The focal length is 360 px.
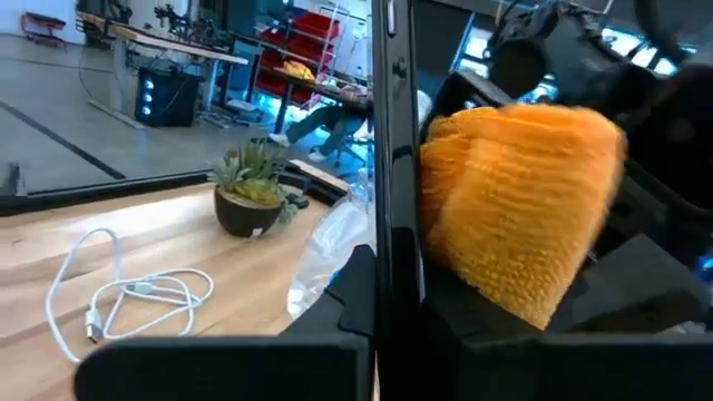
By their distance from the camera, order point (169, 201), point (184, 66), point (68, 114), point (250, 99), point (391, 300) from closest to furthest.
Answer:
point (391, 300)
point (169, 201)
point (68, 114)
point (184, 66)
point (250, 99)

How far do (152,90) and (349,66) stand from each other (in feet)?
6.611

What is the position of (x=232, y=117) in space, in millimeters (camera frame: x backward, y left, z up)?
(-4375, 1546, 1062)

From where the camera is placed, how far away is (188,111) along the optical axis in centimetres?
378.8

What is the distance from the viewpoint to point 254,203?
0.513m

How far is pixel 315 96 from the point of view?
3.917 meters

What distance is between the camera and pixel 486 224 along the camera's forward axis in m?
0.085

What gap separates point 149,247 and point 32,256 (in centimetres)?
10.9

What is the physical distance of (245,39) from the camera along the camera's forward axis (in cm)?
389.9

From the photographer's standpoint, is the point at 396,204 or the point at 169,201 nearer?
the point at 396,204

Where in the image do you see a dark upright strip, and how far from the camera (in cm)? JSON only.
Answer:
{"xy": [383, 167], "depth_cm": 8.0}

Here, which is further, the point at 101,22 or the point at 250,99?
the point at 250,99

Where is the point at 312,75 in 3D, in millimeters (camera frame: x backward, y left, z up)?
(-3979, 520, 1432)

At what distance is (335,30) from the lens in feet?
13.119

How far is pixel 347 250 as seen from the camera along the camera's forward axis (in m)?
0.378

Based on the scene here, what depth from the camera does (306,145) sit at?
156.49 inches

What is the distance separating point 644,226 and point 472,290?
0.096 metres

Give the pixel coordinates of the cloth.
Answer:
(513, 201)

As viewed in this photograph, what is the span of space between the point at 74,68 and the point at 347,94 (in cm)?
296.9
